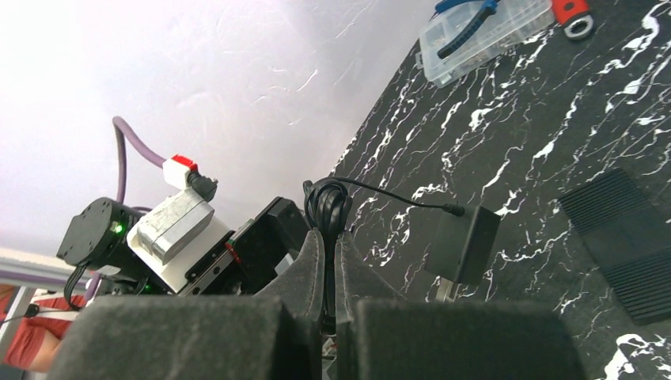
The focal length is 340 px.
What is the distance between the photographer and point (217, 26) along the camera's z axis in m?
0.59

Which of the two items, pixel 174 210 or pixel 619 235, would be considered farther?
pixel 619 235

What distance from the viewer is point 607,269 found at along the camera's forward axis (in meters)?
0.33

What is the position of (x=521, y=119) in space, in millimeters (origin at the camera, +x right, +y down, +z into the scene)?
(263, -104, 483)

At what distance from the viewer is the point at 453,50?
1.846 ft

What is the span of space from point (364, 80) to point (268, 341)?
2.519 feet

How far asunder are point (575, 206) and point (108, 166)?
2.387ft

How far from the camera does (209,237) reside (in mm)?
251

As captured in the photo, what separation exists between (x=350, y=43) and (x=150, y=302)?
741 mm

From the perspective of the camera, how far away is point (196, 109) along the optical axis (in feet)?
2.10

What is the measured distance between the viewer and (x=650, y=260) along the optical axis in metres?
0.31

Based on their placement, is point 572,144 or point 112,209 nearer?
point 112,209

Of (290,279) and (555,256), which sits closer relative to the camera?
(290,279)

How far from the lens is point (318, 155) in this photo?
2.604ft

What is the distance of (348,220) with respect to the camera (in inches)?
26.55

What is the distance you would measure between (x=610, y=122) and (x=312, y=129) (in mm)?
523

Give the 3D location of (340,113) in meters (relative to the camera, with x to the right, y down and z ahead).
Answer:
(0.010, -0.178, 0.767)

